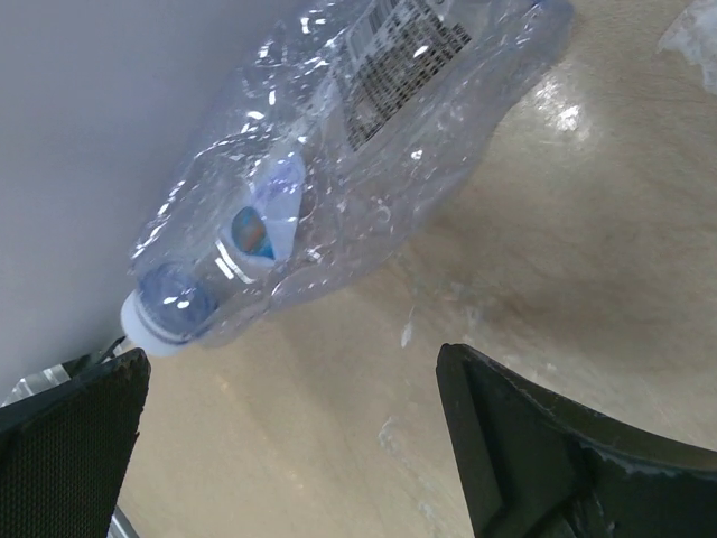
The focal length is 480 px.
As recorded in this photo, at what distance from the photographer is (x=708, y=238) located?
13.1 centimetres

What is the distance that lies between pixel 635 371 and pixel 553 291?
0.107 ft

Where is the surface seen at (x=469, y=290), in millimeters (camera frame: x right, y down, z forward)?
(37, 7, 164)

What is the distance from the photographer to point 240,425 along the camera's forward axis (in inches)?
9.31

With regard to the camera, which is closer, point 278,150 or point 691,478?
point 691,478

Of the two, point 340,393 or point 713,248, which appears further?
point 340,393

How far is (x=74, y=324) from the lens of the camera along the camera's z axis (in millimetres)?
286

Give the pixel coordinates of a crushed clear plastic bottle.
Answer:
(337, 157)

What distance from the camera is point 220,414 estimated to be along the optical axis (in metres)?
0.240

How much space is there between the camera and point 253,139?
173 mm

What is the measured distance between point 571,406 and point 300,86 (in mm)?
125

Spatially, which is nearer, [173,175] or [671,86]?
[671,86]

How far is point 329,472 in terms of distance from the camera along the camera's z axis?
0.217 metres

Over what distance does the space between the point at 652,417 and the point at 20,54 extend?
19.7 centimetres

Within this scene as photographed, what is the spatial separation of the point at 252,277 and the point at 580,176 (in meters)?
0.115

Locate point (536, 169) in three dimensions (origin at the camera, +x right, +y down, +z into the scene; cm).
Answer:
(5.2, -2.9, 14.5)

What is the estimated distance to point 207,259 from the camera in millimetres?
181

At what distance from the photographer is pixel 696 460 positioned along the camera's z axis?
0.210 feet
